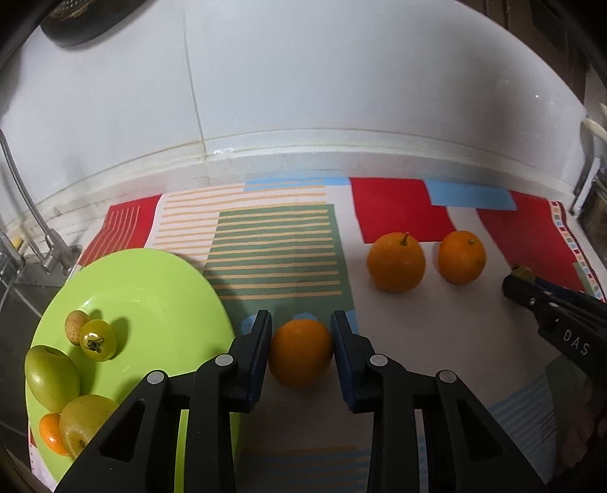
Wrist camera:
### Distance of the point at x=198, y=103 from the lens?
17.8 centimeters.

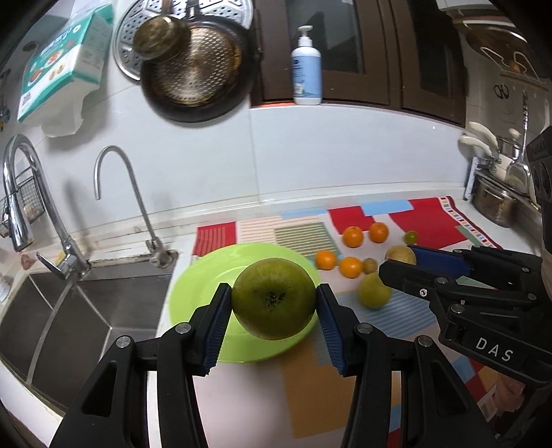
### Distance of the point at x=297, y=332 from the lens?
11.0 centimeters.

